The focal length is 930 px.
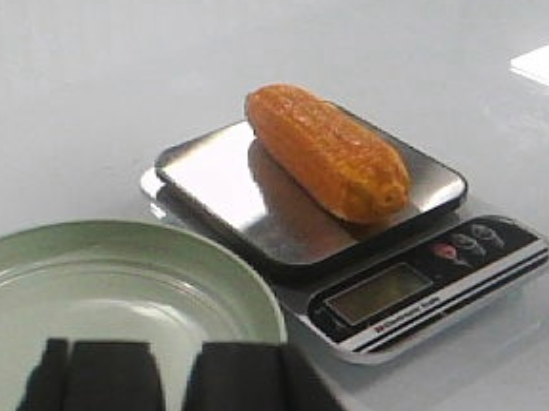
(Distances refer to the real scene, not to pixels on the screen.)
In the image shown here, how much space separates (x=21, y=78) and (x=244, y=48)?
0.607 ft

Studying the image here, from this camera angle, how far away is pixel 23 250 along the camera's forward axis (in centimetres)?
50.3

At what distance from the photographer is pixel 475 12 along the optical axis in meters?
0.833

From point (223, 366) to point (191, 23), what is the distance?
2.417 feet

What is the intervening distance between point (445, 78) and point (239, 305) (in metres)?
0.328

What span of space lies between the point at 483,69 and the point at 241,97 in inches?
7.47

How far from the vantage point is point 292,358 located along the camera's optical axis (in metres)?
0.110

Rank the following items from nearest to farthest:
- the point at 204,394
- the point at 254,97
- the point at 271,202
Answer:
the point at 204,394 → the point at 271,202 → the point at 254,97

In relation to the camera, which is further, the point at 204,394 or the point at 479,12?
the point at 479,12

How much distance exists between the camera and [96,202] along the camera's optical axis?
0.584 m

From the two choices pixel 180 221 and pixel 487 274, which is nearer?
pixel 487 274

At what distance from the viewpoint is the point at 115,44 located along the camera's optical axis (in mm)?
784

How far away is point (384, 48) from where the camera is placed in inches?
30.49

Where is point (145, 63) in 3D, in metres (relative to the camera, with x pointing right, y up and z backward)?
(-0.104, 0.116, -0.752)

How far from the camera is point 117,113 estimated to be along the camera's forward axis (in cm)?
68.2

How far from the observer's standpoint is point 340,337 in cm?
44.8

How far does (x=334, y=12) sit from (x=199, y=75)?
0.549 feet

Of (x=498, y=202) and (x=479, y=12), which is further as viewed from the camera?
(x=479, y=12)

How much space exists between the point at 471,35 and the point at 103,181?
0.356 meters

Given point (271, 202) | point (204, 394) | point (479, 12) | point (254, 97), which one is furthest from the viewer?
point (479, 12)

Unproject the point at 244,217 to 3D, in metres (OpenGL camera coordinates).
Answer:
(-0.016, -0.007, -0.505)

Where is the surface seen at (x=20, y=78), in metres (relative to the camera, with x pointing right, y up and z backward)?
(-0.203, 0.102, -0.730)

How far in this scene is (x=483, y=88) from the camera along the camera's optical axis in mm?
714
